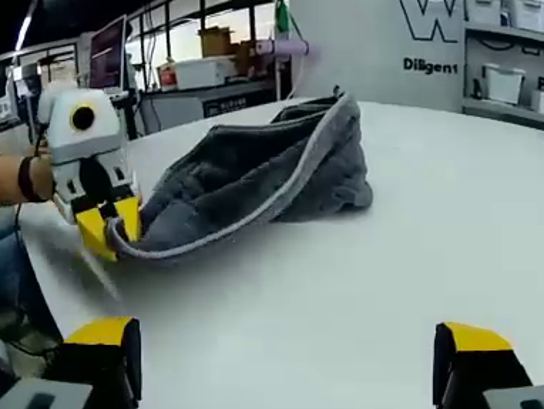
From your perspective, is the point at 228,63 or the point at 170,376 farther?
the point at 228,63

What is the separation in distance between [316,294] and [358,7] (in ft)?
10.16

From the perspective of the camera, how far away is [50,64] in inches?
173.74

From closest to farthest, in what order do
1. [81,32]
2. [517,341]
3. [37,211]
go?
[517,341], [37,211], [81,32]

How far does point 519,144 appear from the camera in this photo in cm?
55.0

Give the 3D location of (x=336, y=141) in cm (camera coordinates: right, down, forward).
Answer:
(7.2, -6.9, 32.3)

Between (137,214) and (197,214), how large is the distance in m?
0.08

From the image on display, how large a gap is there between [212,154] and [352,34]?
2902mm

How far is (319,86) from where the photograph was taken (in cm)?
296.5

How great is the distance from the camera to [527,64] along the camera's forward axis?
1794 mm

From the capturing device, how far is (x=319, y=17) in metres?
2.64

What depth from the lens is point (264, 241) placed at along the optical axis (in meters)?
0.30

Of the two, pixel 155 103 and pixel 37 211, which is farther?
pixel 155 103

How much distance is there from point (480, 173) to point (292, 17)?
9.047 ft

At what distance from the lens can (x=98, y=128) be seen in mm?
260

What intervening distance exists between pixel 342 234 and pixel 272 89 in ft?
9.16

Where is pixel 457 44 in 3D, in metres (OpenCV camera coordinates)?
(1.755, -1.489, 2.144)

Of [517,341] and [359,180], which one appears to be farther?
[359,180]

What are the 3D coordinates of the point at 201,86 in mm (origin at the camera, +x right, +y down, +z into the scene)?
(-598, -974, 2317)

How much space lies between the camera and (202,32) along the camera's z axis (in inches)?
106.44

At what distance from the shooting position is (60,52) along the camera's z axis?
14.638 feet

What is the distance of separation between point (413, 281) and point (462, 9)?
2368 mm

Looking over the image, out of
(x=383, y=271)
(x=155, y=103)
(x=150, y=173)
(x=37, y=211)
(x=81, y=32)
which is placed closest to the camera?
(x=383, y=271)
